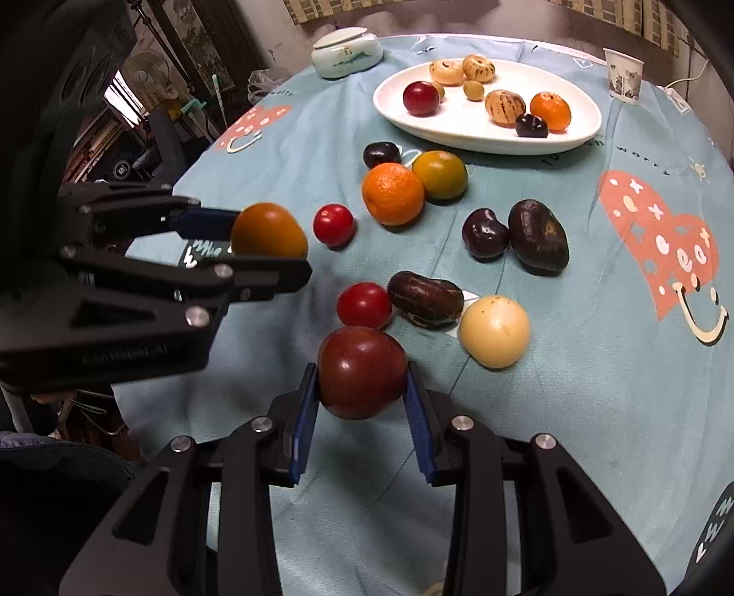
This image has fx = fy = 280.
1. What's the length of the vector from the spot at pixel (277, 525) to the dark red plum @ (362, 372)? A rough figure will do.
Just about 5 inches.
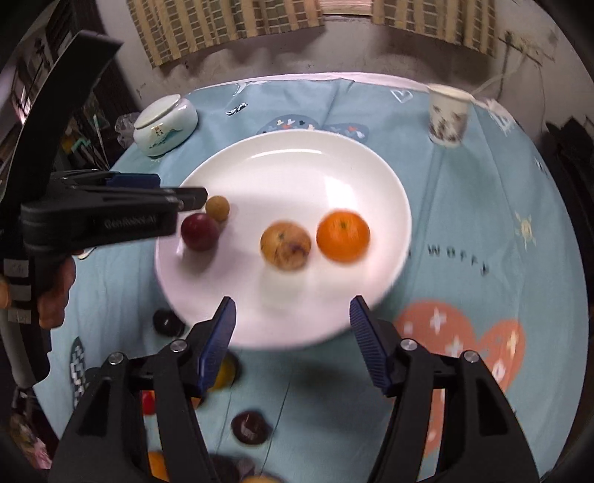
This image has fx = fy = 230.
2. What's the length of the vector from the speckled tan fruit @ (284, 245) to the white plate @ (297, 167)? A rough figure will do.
Just about 5 inches.
